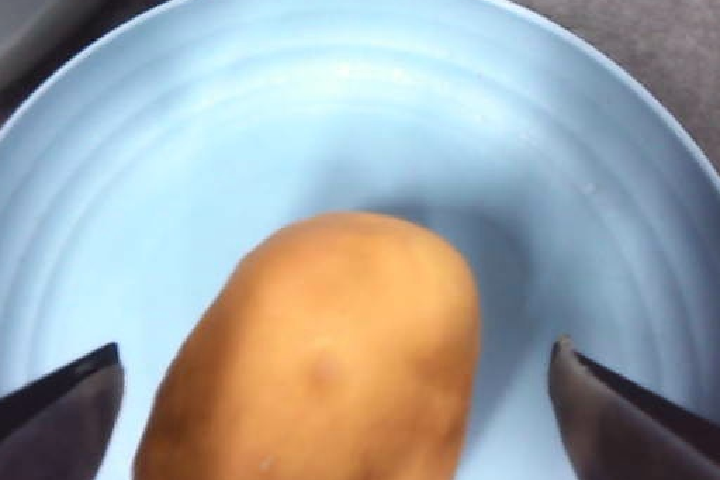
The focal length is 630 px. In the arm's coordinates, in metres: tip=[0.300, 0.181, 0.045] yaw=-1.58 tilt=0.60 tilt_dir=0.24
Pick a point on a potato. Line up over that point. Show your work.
Potato: at (312, 404)
Spot straight below the gripper: (336, 359)
Error right in the image ≈ 0.000 m
Error up in the image ≈ -0.008 m
Image right, in the arm's axes = (cos(yaw), sin(yaw)) = (cos(-1.58), sin(-1.58)) = (-0.009, -1.000)
Image up, in the arm's axes = (-sin(yaw), cos(yaw)) = (1.000, -0.009)
Move = error right × image right + error up × image up = 0.000 × (-0.009, -1.000) + (-0.008) × (1.000, -0.009) = (-0.008, 0.000) m
Target = tip + move = (0.300, 0.181) + (-0.008, 0.000) = (0.292, 0.181) m
Distance to move = √((-0.008)² + 0.000²) = 0.008 m
Lined up already (within 0.02 m)? 0.008 < 0.02, so yes
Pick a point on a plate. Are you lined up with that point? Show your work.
Plate: at (265, 102)
Spot straight below the gripper: (336, 359)
Error right in the image ≈ -0.025 m
Error up in the image ≈ 0.069 m
Image right, in the arm's axes = (cos(yaw), sin(yaw)) = (cos(-1.58), sin(-1.58)) = (-0.009, -1.000)
Image up, in the arm's axes = (-sin(yaw), cos(yaw)) = (1.000, -0.009)
Move = error right × image right + error up × image up = -0.025 × (-0.009, -1.000) + 0.069 × (1.000, -0.009) = (0.069, 0.024) m
Target = tip + move = (0.300, 0.181) + (0.069, 0.024) = (0.369, 0.205) m
Distance to move = √(0.069² + 0.024²) = 0.073 m
Lined up (within 0.02 m)? 0.073 ≥ 0.02, so no
